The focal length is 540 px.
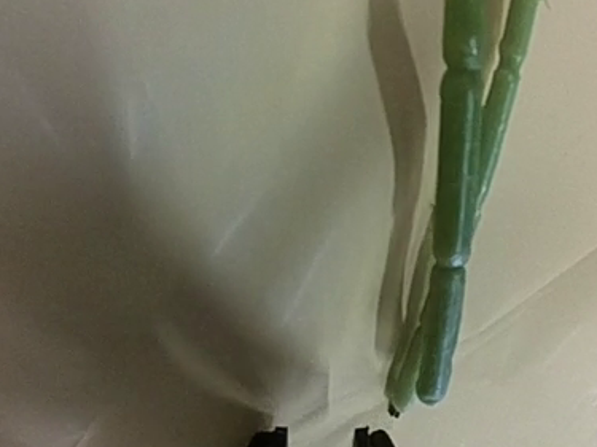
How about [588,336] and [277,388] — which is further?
[588,336]

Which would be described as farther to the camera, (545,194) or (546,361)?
(546,361)

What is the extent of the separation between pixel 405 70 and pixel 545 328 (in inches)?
3.76

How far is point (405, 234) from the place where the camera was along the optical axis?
0.095 meters

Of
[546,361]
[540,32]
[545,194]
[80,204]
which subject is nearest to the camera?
[80,204]

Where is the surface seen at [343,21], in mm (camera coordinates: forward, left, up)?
(72, -6, 28)

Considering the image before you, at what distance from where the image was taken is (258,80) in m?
0.070

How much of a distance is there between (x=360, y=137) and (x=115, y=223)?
3.8 centimetres

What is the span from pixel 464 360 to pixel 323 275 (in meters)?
0.054

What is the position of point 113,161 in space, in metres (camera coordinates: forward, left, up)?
(0.065, 0.023, 0.007)

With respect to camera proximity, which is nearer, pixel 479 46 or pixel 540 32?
pixel 479 46

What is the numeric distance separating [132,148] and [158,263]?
0.66 inches

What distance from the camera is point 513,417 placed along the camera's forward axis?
0.504 feet

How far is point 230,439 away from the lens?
0.308 feet

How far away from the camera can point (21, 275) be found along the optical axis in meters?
0.064

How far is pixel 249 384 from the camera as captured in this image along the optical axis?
0.298 ft

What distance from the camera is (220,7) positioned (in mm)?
63

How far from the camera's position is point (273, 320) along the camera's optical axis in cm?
8.7

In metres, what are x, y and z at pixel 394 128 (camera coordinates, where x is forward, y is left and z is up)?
(0.084, -0.015, 0.015)

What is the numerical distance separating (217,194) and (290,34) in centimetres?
2.4

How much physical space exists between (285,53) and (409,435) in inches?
3.83

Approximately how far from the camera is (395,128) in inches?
3.32

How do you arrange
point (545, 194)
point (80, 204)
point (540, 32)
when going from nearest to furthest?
point (80, 204), point (540, 32), point (545, 194)
